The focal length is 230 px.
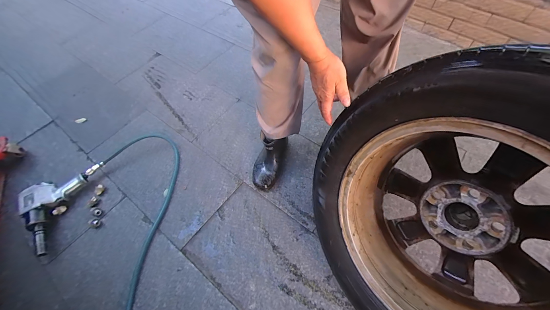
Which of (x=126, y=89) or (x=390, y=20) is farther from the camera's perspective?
(x=126, y=89)

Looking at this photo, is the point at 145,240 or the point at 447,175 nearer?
the point at 447,175

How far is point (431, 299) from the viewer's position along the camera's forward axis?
1.596 ft

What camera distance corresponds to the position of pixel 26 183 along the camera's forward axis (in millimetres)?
823

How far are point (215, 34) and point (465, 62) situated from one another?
1358 millimetres

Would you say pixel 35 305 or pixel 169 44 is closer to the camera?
pixel 35 305

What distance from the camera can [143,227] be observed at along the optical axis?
0.771 metres

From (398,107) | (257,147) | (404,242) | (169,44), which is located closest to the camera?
(398,107)

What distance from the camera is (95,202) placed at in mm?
803

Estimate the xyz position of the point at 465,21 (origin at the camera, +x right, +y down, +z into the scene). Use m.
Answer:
(0.897, -0.629, 1.092)

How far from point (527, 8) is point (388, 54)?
2.784 ft

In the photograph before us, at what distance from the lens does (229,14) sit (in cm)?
150.3

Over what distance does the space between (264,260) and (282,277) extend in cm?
7.1

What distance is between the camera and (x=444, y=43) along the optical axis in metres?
1.199

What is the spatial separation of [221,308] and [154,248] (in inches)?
11.06

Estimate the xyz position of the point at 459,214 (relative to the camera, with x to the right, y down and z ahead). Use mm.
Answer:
(411, 133, 515)

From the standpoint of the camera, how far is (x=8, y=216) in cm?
77.6

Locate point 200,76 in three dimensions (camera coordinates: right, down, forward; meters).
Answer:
(-0.387, -0.408, 1.202)

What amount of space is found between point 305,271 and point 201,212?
1.277ft

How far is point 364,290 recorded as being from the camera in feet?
1.720

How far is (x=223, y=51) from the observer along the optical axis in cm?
130.6

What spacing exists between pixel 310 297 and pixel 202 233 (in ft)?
1.260

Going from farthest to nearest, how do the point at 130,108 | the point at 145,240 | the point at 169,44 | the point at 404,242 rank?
the point at 169,44 → the point at 130,108 → the point at 145,240 → the point at 404,242
